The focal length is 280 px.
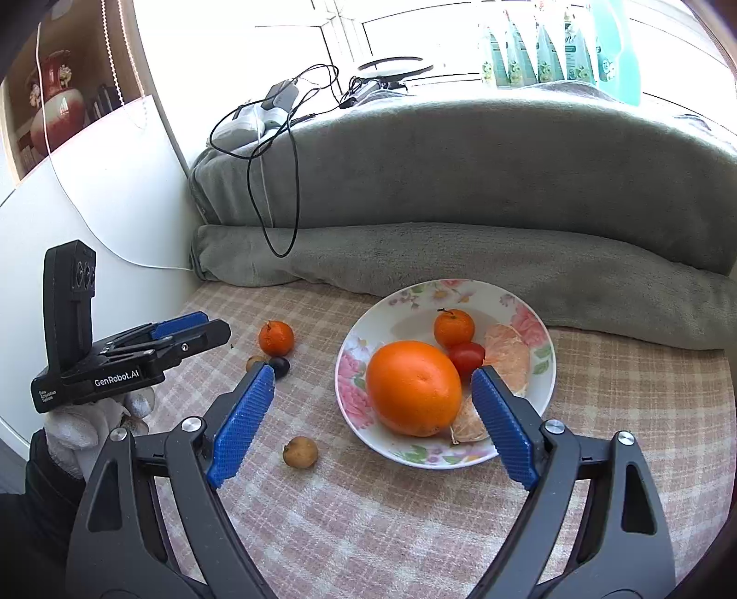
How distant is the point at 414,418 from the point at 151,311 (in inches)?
19.80

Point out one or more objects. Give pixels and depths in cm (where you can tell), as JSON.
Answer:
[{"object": "small mandarin", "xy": [454, 327], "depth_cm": 23.0}, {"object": "floral plate", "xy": [355, 383], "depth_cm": 22.6}, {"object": "dark plum", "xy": [280, 367], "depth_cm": 27.6}, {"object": "cherry tomato", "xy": [468, 357], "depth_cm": 20.9}, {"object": "white wall", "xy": [106, 208]}]

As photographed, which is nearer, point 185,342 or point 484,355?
point 185,342

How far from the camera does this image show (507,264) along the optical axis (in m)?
0.242

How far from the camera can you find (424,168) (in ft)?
0.825

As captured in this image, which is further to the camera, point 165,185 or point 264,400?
point 165,185

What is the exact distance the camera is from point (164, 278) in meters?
0.432

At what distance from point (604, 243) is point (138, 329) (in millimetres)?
429

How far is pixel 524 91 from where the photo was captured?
0.193 metres

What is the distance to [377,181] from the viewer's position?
0.933 feet

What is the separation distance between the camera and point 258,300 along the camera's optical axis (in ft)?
1.299

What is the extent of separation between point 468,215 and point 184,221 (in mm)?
499

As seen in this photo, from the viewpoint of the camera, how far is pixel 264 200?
37.8cm

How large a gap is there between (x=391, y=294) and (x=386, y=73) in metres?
0.600

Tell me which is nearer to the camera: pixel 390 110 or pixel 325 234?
pixel 390 110

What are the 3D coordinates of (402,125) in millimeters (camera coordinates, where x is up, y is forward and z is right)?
(153, 229, 29)

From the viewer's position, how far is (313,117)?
33.0 cm

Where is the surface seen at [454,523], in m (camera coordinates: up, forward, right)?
(-0.161, 0.141, 0.058)
